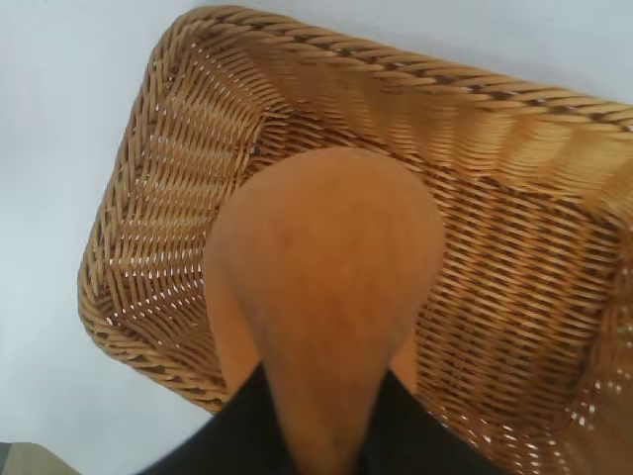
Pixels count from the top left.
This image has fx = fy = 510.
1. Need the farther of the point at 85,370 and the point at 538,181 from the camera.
The point at 85,370.
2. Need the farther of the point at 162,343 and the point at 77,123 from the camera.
The point at 77,123.
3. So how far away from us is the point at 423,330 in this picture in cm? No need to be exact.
28 centimeters.
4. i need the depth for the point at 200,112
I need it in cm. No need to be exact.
28 centimeters.
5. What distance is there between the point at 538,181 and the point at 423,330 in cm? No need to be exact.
10 centimeters.
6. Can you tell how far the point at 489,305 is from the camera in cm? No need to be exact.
27 centimeters.
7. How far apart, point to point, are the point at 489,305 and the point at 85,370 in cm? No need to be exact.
29 centimeters.
